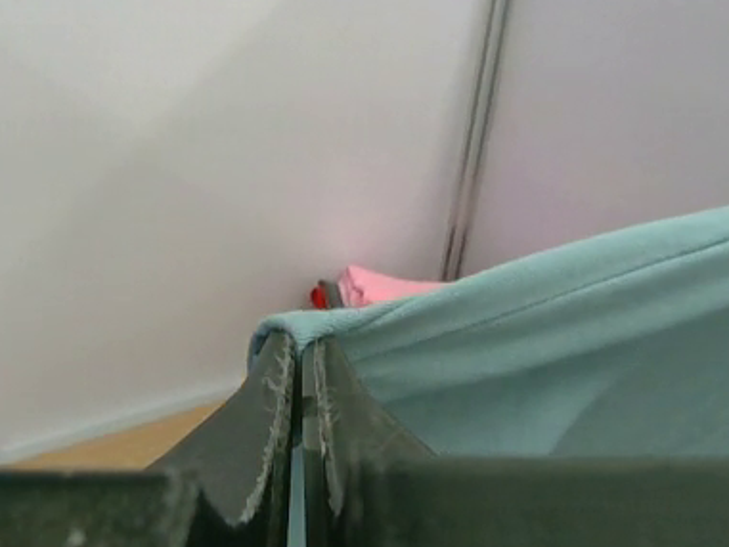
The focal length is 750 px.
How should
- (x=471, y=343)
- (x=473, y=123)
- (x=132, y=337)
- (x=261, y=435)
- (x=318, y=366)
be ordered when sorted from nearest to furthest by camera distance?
(x=261, y=435), (x=318, y=366), (x=471, y=343), (x=132, y=337), (x=473, y=123)

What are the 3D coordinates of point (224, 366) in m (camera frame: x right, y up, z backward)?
(-0.207, -0.137, -1.108)

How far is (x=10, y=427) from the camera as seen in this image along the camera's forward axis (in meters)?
0.930

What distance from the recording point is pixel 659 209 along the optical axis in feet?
3.301

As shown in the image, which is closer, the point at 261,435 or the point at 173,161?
the point at 261,435

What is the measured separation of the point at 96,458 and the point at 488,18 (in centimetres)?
84.7

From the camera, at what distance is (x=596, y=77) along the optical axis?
1.044m

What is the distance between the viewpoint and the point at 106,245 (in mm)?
913

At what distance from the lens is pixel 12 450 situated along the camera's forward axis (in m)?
0.945

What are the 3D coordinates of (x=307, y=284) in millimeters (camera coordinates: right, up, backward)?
(-89, -15, -1144)

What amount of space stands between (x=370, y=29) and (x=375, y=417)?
3.264ft

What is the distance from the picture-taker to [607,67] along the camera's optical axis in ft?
3.374

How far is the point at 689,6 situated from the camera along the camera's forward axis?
3.037 feet

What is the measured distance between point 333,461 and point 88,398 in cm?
98.6

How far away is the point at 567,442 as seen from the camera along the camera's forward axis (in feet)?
0.713

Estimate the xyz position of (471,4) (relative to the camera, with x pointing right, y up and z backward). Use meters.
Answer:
(0.159, 0.402, -1.117)

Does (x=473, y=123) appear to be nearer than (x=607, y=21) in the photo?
No

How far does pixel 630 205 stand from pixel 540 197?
0.503ft

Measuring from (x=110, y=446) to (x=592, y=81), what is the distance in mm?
820

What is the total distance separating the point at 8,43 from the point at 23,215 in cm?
19.4

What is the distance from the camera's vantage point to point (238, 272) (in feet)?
3.463

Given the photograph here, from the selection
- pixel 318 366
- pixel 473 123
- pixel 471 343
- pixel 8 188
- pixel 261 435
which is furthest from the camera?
pixel 473 123

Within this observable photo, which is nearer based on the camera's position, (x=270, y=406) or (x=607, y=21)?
(x=270, y=406)
